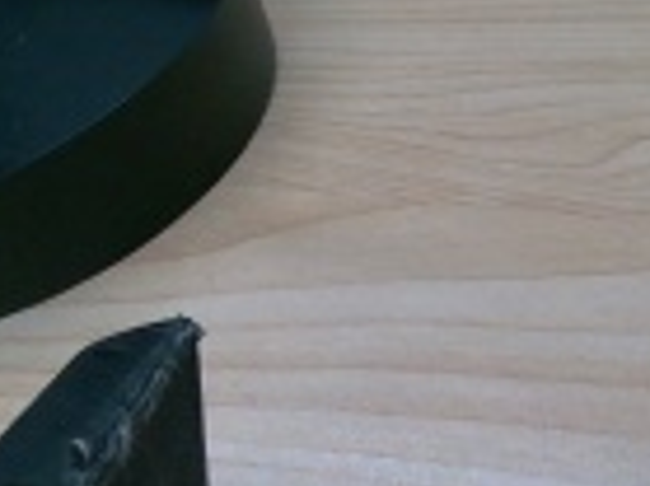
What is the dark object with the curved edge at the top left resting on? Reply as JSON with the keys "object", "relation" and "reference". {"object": "dark object with a curved edge", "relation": "on", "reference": "light tabletop-like surface"}
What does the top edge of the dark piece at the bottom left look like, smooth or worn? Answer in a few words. Worn, rough and scuffed
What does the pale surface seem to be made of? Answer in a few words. Wood or wood-look laminate
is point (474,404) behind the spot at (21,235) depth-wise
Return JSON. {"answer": false}
